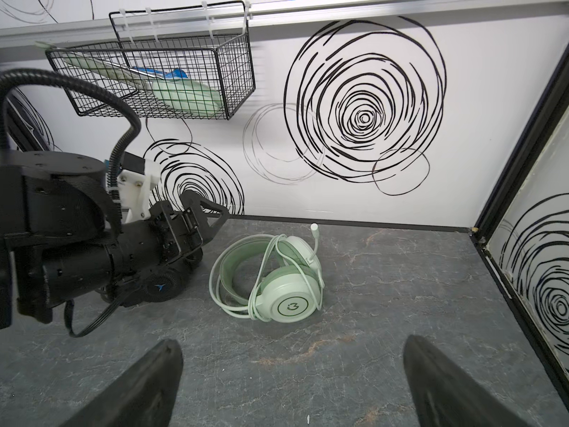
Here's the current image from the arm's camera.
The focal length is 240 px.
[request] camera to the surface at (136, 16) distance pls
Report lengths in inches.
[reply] 17 inches
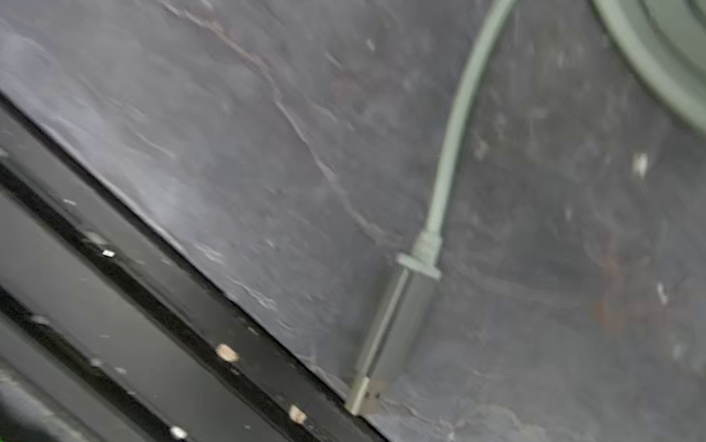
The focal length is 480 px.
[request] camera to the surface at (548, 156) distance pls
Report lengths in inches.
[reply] 6 inches
